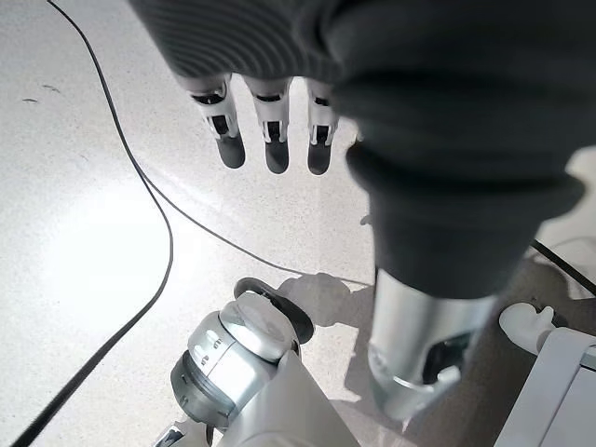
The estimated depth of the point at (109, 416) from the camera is 57 cm.
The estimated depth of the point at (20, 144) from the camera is 59 cm.
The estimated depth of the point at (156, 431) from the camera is 57 cm.
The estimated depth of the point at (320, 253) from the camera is 65 cm.
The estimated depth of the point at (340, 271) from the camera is 66 cm.
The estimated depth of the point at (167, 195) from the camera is 62 cm.
